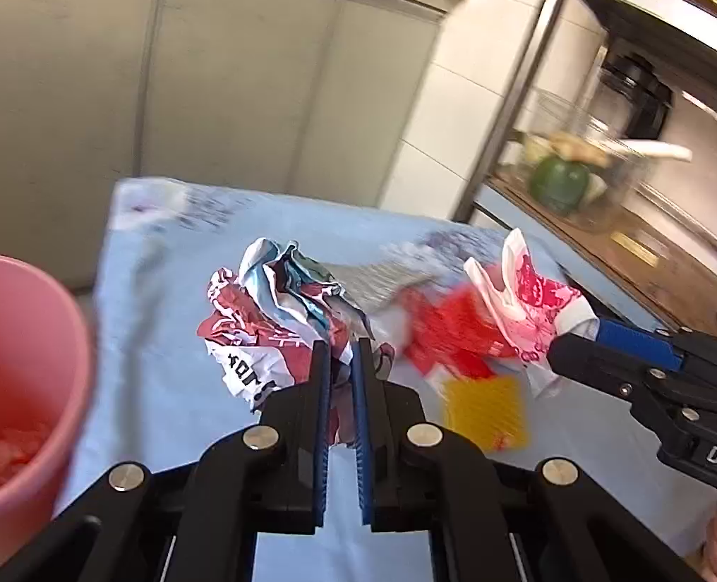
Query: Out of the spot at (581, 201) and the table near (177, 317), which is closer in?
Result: Out of the spot at (581, 201) and the table near (177, 317), closest to the camera is the table near (177, 317).
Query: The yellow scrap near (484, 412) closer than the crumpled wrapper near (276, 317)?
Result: No.
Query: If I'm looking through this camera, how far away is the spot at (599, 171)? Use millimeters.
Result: The spot at (599, 171) is at a depth of 564 mm.
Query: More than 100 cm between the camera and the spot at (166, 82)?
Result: No.
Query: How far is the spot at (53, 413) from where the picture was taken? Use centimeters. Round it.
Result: The spot at (53, 413) is at a depth of 34 cm.
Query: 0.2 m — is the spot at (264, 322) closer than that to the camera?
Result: Yes.
